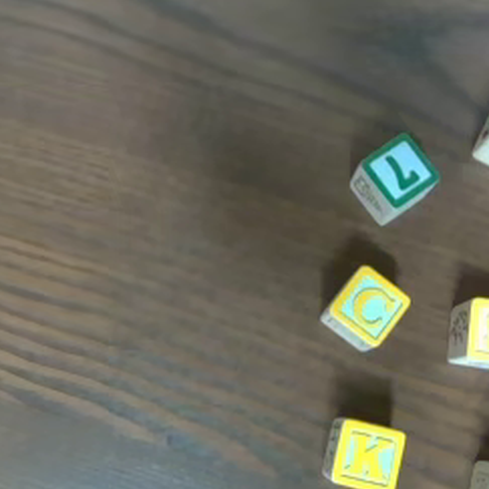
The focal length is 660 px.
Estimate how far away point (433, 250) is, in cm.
35.0
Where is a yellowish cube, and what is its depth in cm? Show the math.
Position in the image: (365, 312)
Opposite edges: (344, 339), (388, 281)
Size in pixels = sqrt((388 - 344)^2 + (339 - 281)^2) = 73 px
Real size ≈ 3.5 cm
Depth = focal length * real size / size in pixels = 660 * 3.5 / 73 = 31.6 cm
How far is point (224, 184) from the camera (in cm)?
35.2
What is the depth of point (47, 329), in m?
0.338
